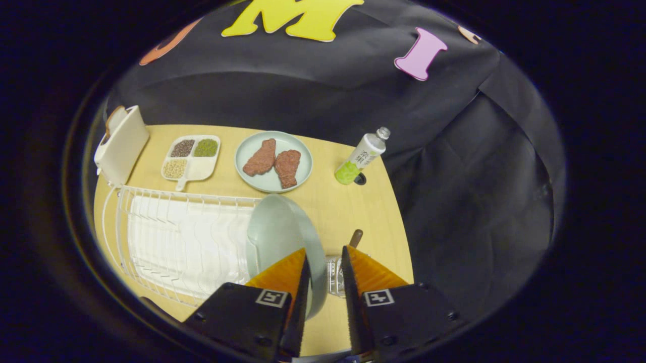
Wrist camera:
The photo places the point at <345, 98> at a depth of 48 centimetres.
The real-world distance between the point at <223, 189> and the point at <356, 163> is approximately 34 centimetres.
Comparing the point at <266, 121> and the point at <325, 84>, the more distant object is the point at <266, 121>.
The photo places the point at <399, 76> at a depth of 40 centimetres.
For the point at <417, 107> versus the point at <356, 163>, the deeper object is the point at <417, 107>.
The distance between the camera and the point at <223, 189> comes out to 33 centimetres.
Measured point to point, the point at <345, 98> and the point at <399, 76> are 23 centimetres apart.
